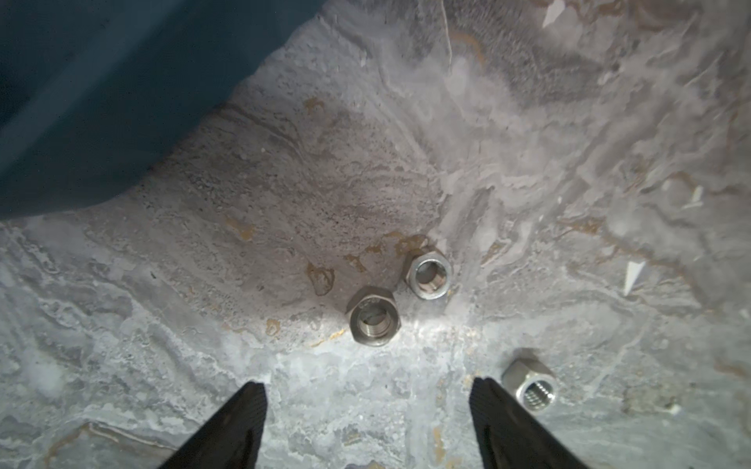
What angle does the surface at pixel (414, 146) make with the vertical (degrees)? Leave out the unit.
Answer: 90
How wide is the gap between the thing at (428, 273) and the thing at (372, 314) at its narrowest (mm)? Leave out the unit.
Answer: 9
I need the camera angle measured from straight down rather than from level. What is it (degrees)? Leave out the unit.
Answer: 11
